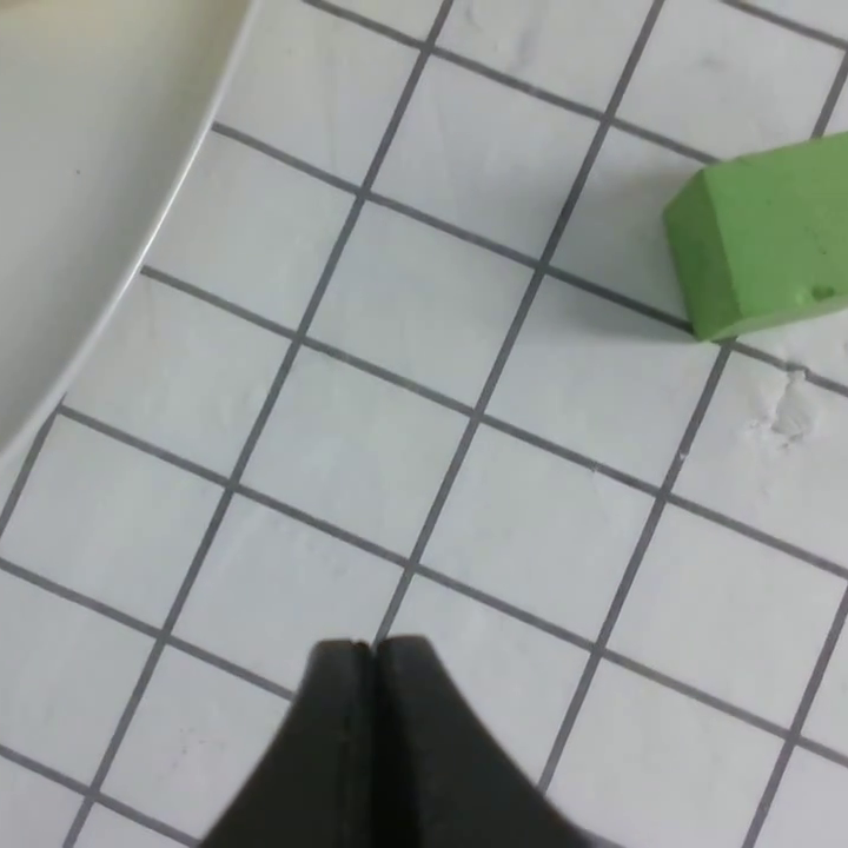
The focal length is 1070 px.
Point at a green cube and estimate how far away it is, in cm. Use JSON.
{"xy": [776, 222], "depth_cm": 22.9}
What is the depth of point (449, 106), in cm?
27.4
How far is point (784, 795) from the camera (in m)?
0.254
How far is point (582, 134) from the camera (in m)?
0.271
